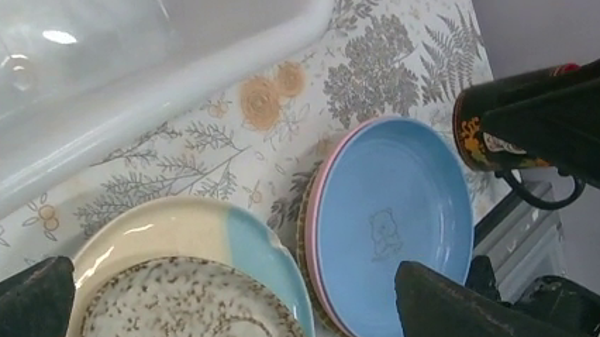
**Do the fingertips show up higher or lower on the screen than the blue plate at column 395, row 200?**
The fingertips are lower in the image.

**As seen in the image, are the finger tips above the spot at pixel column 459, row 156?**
No.

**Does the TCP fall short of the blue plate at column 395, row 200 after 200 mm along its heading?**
yes

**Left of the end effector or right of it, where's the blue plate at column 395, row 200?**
For the blue plate at column 395, row 200, it's right.

